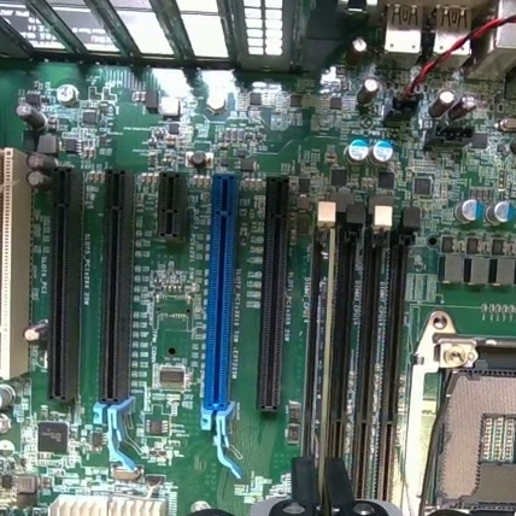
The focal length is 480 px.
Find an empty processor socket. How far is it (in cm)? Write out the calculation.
Location: (499, 440)
Endpoints: (494, 504), (504, 375)
Span in the image = √((504 − 494)² + (504 − 375)²) = 129 px
True span ≈ 5.4 cm
Distance = focal length × true span ÷ span in the image = 480 × 5.4 ÷ 129 = 20.1 cm
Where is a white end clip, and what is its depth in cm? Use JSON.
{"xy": [326, 213], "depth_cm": 17.1}
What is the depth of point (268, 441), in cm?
19.4
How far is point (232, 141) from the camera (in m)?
0.19
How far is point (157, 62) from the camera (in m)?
0.18
